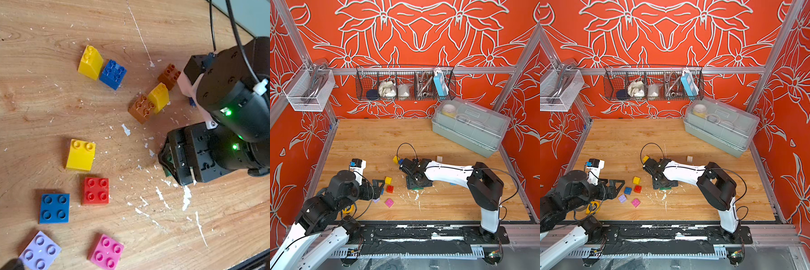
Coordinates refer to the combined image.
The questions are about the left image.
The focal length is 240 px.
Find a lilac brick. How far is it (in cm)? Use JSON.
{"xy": [41, 254], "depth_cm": 26.0}
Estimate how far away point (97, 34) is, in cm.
41.5
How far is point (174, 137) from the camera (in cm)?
30.8
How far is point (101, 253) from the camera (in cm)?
28.2
